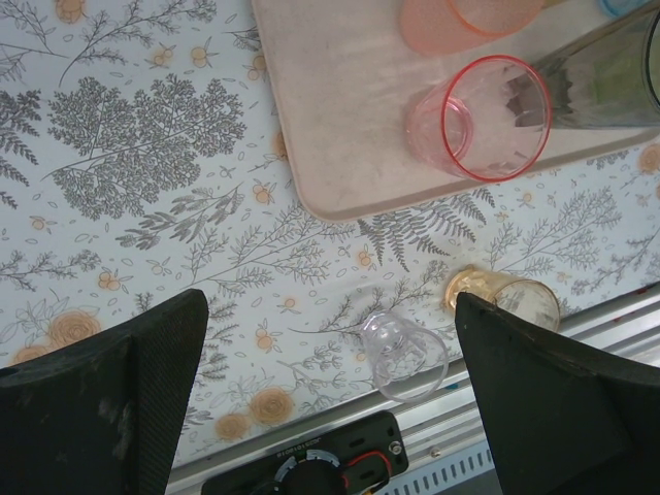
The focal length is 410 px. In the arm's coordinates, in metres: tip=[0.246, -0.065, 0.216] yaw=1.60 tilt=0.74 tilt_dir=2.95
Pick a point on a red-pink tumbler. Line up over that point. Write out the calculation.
Red-pink tumbler: pixel (485, 119)
Spot straight below the gripper: (285, 234)
Gap right in the picture ≈ 0.180 m
Gap up in the picture ≈ 0.101 m
Picture right, in the arm's axes = (cos(yaw), sin(yaw)) = (cos(1.60), sin(1.60)) = (-0.029, 1.000)
Picture up, in the arm's axes = (-sin(yaw), cos(yaw)) = (-1.000, -0.029)
Move = gap right × picture right + gap up × picture up = 0.180 × (-0.029, 1.000) + 0.101 × (-1.000, -0.029) = (-0.106, 0.177) m
Target = tip + move = (0.246, -0.065) + (-0.106, 0.177) = (0.140, 0.112) m
Distance to move = √((-0.106)² + 0.177²) = 0.206 m
Lined up already (within 0.02 m)? 0.206 ≥ 0.02, so no
